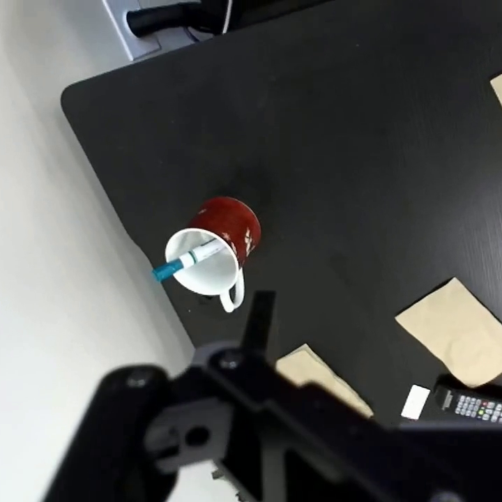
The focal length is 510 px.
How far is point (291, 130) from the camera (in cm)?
60.4
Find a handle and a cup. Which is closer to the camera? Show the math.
Handle: pixel (231, 304), depth ≈ 69.6 cm
Cup: pixel (224, 222), depth ≈ 62.2 cm
Depths: 62.2 < 69.6
Answer: cup
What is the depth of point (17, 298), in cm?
67.4
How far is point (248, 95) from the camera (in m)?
0.592
